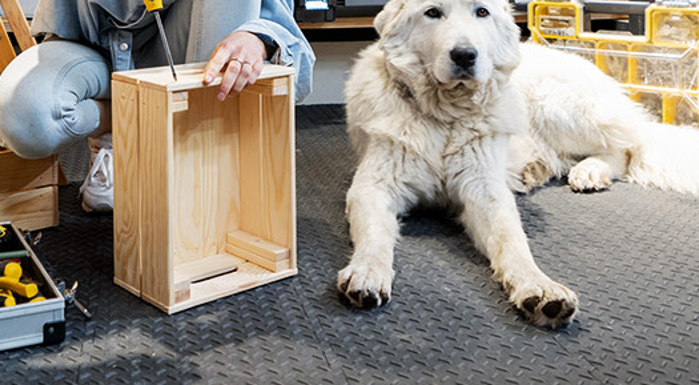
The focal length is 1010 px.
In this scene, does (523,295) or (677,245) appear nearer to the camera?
(523,295)

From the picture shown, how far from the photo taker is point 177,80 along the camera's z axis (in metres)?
1.44

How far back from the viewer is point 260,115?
5.40ft

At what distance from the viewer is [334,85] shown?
11.6 feet

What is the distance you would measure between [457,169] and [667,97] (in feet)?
3.81

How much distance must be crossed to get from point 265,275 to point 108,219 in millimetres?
517

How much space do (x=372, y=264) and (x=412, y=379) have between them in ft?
1.08

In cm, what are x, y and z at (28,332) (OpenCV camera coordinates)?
(-43, 19, 133)

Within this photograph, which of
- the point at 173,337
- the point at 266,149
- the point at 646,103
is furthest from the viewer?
the point at 646,103

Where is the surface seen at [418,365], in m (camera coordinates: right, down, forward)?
(0.08, 0.22, 1.33)

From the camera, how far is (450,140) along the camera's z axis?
1.94 m

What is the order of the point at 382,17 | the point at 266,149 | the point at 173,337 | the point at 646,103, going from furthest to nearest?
1. the point at 646,103
2. the point at 382,17
3. the point at 266,149
4. the point at 173,337

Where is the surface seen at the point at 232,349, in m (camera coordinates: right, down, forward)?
(-0.16, 0.21, 1.37)

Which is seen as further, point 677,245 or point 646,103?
point 646,103

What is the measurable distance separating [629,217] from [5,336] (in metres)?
1.29

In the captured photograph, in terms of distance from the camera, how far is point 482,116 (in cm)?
195

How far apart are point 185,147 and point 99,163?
0.55 m

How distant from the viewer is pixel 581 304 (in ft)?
5.19

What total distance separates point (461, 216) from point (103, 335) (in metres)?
0.80

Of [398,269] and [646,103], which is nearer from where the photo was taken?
[398,269]

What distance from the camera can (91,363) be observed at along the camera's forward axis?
1303mm

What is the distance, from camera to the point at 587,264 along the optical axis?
70.4 inches

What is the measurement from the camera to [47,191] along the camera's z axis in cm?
190
